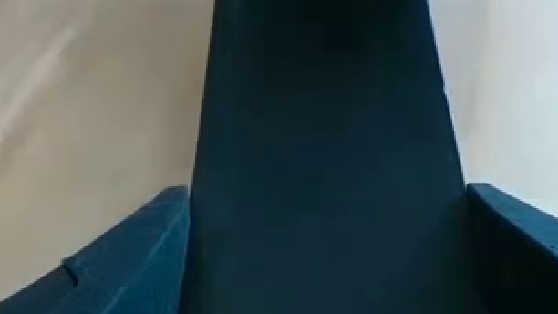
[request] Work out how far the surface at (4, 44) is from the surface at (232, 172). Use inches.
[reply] As the crow flies, the surface at (4, 44) to the surface at (232, 172) is 5 inches.
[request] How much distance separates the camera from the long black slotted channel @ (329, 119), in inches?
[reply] The long black slotted channel @ (329, 119) has a depth from the camera of 4 inches.
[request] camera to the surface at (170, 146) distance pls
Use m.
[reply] Seen from the camera, the surface at (170, 146) lies at a depth of 0.17 metres.
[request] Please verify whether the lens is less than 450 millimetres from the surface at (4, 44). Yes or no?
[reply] Yes
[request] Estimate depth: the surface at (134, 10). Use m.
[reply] Looking through the camera, the surface at (134, 10) is about 0.20 metres away.
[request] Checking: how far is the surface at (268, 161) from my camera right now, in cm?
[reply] The surface at (268, 161) appears at a camera distance of 10 centimetres.
